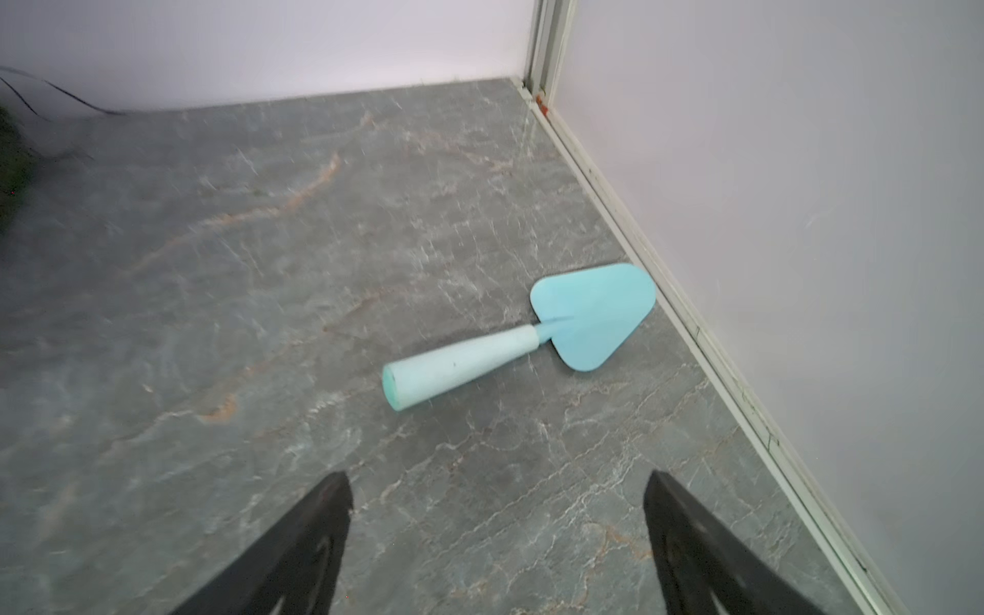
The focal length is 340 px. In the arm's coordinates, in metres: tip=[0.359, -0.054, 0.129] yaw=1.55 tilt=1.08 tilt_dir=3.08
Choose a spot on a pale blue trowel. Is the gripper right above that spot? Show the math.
Pale blue trowel: pixel (521, 329)
Going straight down, the gripper lands at: (478, 526)
Gap right in the picture ≈ 0.026 m
Gap up in the picture ≈ 0.109 m
Picture right, in the arm's axes = (cos(yaw), sin(yaw)) = (cos(1.55), sin(1.55)) = (0.021, 1.000)
Picture up, in the arm's axes = (-sin(yaw), cos(yaw)) = (-1.000, 0.021)
Move = gap right × picture right + gap up × picture up = 0.026 × (0.021, 1.000) + 0.109 × (-1.000, 0.021) = (-0.108, 0.028) m
Target = tip + move = (0.359, -0.054) + (-0.108, 0.028) = (0.251, -0.026) m
Length of the move = √((-0.108)² + 0.028²) = 0.112 m
Lined up (within 0.02 m)? 0.112 ≥ 0.02, so no
